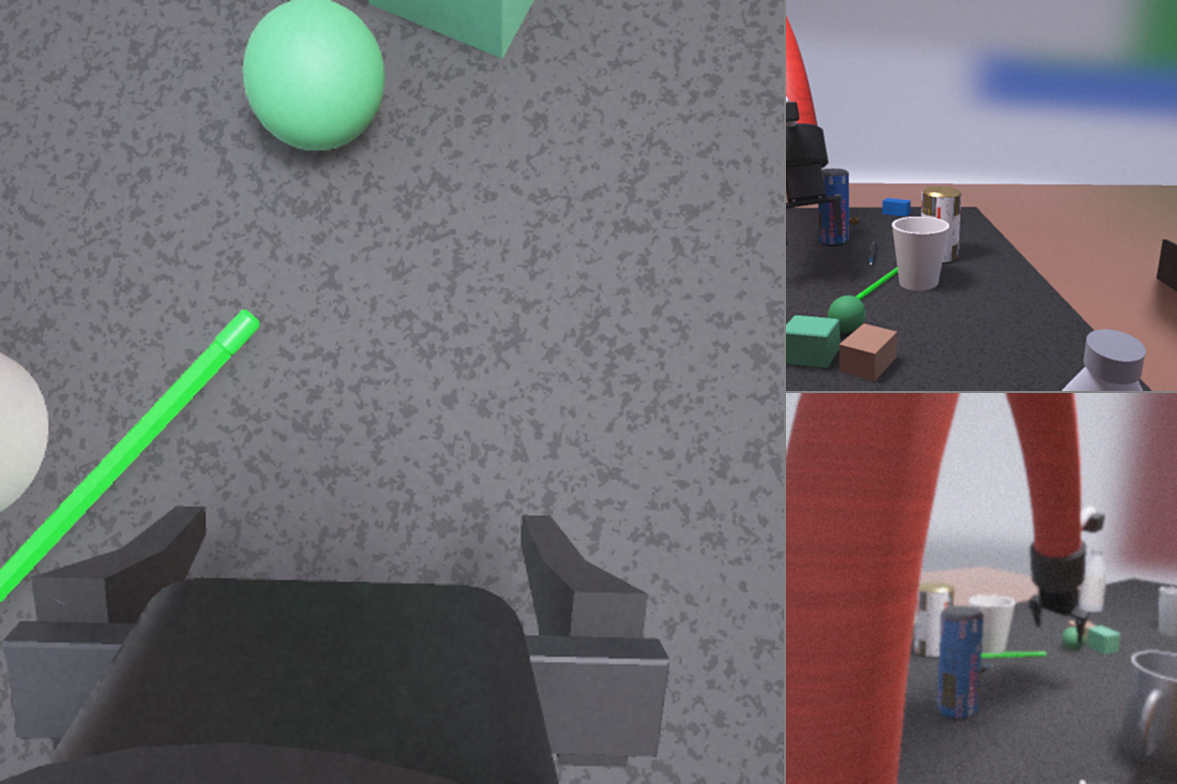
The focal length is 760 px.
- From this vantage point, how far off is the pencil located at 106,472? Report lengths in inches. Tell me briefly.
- 9.4 inches from the camera.
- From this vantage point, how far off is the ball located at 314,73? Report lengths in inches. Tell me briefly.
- 8.4 inches from the camera.
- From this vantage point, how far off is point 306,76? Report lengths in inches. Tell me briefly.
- 8.4 inches from the camera.
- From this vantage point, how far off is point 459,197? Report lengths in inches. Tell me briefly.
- 9.6 inches from the camera.
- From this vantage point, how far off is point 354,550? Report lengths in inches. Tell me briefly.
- 9.1 inches from the camera.
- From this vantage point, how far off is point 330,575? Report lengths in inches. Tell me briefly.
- 9.1 inches from the camera.
